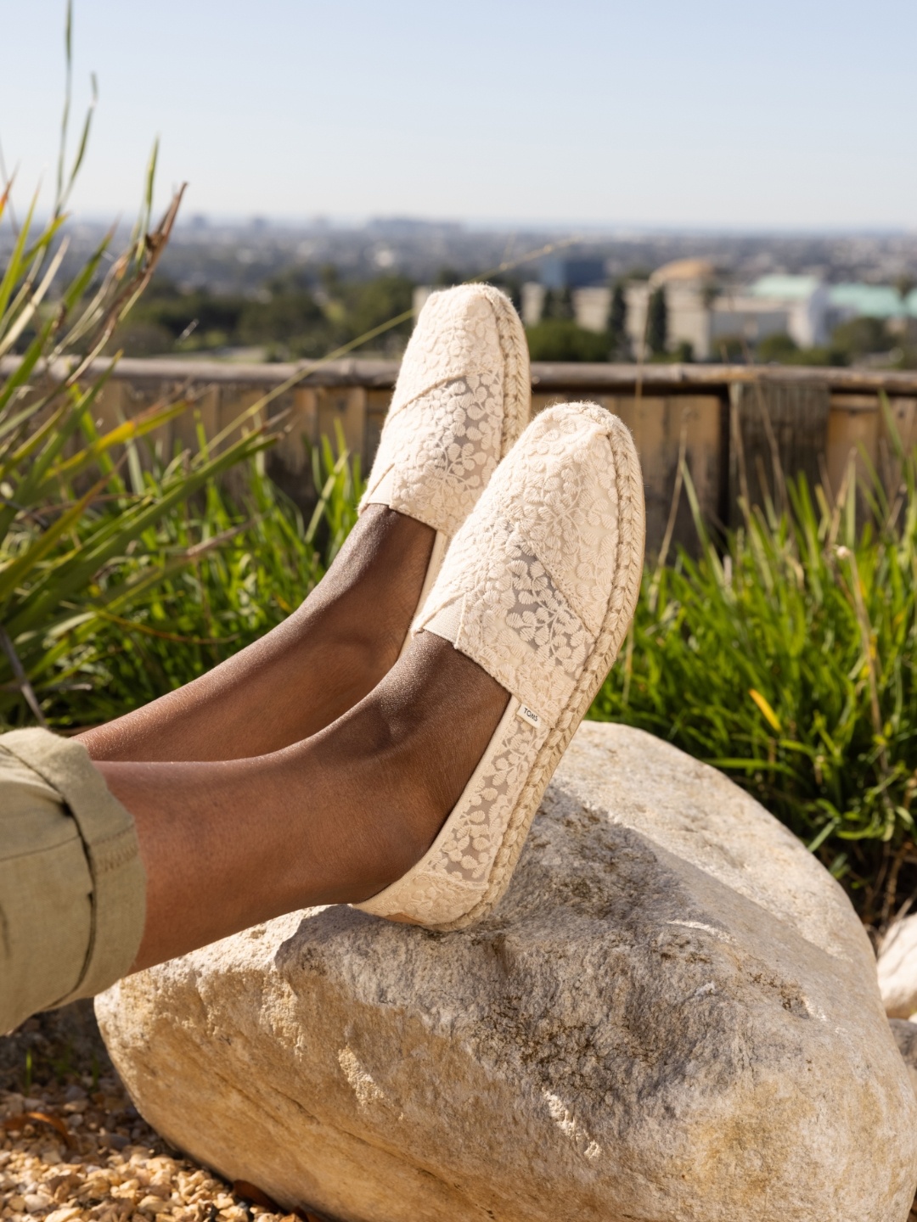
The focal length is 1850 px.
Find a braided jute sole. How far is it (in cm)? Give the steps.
Pixel: (588, 675)
Edge pixels: (464, 927), (632, 440)
Span in pixels = √((632 − 464)² + (927 − 440)²) = 515 px
Real span ≈ 24.0 cm
Depth = focal length × real span ÷ span in pixels = 1850 × 24.0 ÷ 515 = 86.2 cm
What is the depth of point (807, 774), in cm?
111.1
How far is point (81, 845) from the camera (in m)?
0.682
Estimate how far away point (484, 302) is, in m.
1.022
